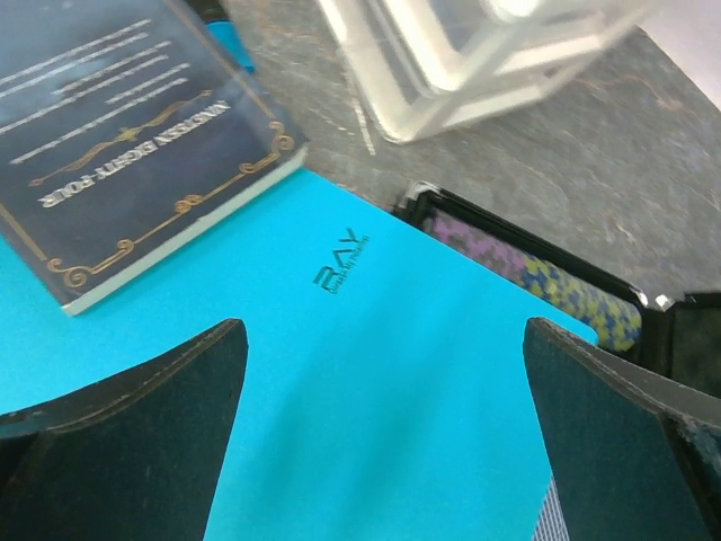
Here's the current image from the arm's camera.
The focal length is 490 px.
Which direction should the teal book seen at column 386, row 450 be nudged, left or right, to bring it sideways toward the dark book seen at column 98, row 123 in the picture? left
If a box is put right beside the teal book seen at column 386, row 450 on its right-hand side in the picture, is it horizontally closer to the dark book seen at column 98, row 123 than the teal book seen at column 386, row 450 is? no
